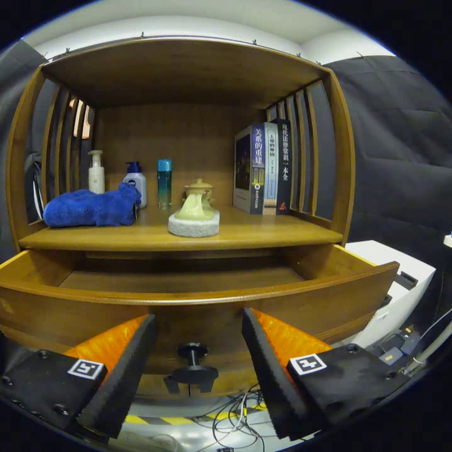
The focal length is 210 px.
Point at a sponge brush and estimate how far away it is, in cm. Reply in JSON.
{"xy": [187, 228], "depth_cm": 28.3}
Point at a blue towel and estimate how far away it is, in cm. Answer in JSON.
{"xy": [81, 208], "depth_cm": 30.4}
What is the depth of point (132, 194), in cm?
37.2
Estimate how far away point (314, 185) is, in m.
0.37
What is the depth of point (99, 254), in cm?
46.7
